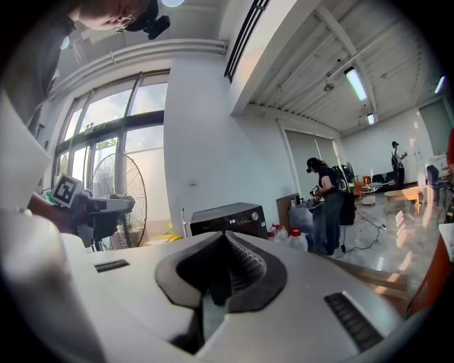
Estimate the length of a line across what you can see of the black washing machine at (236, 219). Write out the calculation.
Real span ≈ 62.3 cm
Opposite edges: (191, 218), (265, 221)
Apparent span = √((265 − 191)² + (221 − 218)²) = 74 px
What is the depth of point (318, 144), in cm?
288.7
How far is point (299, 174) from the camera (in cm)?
233.5
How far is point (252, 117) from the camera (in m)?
1.991
